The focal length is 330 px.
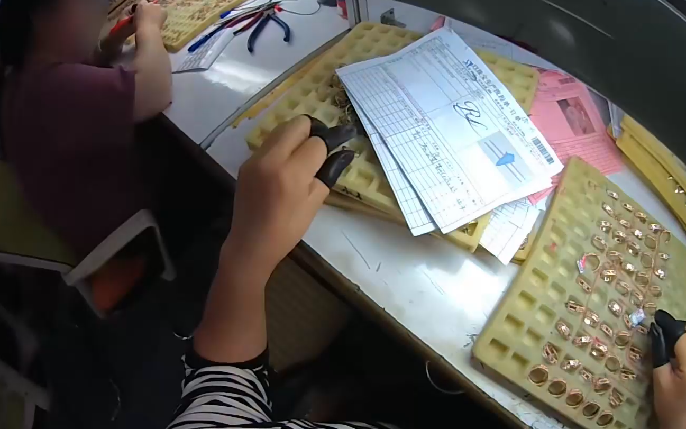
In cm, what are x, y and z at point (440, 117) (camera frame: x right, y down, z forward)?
(9.5, -9.7, 30.1)

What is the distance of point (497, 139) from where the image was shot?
0.925 feet

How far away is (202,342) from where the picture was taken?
301 millimetres

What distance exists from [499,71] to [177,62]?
55.0 cm

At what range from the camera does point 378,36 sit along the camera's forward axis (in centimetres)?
39.9

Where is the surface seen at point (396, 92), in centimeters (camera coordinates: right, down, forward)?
(5.4, -12.7, 31.7)

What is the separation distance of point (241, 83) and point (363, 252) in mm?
626

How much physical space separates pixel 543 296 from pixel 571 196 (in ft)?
0.39

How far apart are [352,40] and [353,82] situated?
0.12 metres

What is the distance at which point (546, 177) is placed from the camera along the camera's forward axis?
0.26m

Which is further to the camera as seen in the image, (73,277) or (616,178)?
(73,277)

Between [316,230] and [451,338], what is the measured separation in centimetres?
17.1

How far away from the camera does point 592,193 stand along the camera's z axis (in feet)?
0.93

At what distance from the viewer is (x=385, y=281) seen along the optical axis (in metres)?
0.30

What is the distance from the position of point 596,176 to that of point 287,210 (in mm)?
341

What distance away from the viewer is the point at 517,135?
0.28 meters

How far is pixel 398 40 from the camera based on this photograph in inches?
15.15

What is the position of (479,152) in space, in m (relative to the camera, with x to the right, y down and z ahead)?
(0.126, -0.060, 0.280)

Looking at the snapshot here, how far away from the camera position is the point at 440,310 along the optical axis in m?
0.28
